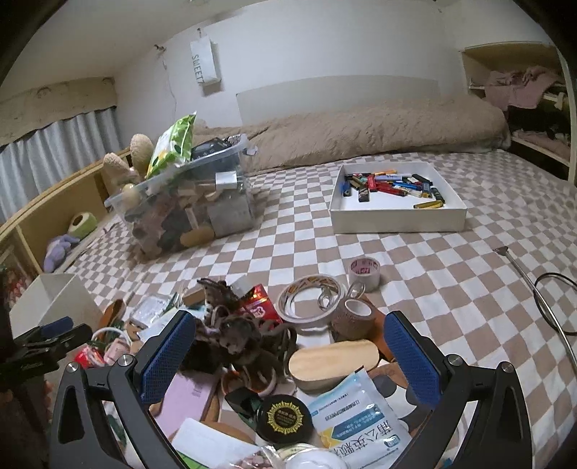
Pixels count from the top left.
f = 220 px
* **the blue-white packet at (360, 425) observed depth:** 0.13 m
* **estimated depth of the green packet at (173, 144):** 0.38 m
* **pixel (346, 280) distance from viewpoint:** 0.31 m
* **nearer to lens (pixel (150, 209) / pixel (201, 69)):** pixel (150, 209)
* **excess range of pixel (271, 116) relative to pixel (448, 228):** 0.70 m
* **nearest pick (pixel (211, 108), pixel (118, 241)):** pixel (118, 241)
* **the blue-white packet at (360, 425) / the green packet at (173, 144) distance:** 0.52 m
